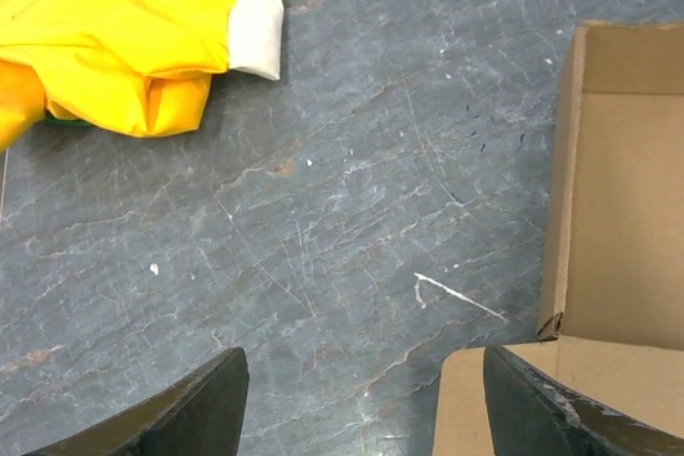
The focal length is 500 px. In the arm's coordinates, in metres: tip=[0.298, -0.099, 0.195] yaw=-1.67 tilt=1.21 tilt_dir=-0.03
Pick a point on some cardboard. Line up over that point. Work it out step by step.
Cardboard: at (655, 313)
Going straight down, the gripper lands at: (414, 413)
Offset right in the image ≈ 0.148 m
Offset up in the image ≈ 0.054 m
Image right, in the arm's axes = (cos(yaw), sin(yaw)) = (cos(-1.67), sin(-1.67)) = (-0.099, -0.995)
Image up, in the arm's axes = (-sin(yaw), cos(yaw)) = (0.995, -0.099)
Move = offset right · image right + offset up · image up = 0.148 · (-0.099, -0.995) + 0.054 · (0.995, -0.099) = (0.039, -0.153) m
New position = tip + move = (0.298, -0.099) + (0.039, -0.153) = (0.337, -0.252) m
Distance to move = √(0.039² + (-0.153)²) = 0.158 m
Lined up already (within 0.02 m)? 0.158 ≥ 0.02, so no
